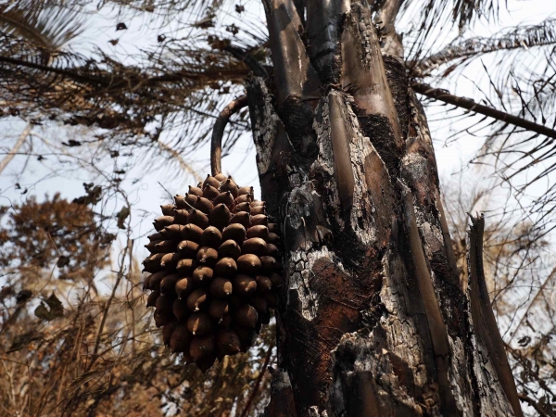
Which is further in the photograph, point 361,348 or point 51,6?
point 51,6

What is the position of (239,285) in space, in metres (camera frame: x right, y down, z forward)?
(-0.08, 0.15, 1.01)

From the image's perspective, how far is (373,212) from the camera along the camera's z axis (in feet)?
3.29

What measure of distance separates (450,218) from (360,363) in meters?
3.14

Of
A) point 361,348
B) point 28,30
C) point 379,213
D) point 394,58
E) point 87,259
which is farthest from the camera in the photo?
point 87,259

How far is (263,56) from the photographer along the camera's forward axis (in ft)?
9.00

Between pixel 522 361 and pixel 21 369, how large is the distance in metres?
4.16

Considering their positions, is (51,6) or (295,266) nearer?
(295,266)

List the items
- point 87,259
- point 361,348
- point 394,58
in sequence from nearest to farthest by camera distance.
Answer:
point 361,348, point 394,58, point 87,259

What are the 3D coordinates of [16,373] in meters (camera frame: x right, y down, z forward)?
(-2.28, 1.44, 4.46)

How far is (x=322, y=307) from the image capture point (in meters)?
0.94

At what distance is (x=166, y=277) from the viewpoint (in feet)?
3.48

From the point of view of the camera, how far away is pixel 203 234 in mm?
1076

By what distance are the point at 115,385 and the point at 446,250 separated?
2.63m

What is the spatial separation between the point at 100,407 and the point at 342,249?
3.40m

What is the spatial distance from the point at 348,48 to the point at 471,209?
2647mm

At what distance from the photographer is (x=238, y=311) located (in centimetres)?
102

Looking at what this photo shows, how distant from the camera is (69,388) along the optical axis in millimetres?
1931

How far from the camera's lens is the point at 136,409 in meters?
3.55

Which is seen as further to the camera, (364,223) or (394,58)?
(394,58)

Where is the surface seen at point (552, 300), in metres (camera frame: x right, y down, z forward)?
(2.09, 0.70, 3.76)

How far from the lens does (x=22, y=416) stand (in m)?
1.94

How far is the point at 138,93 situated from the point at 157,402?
259 centimetres
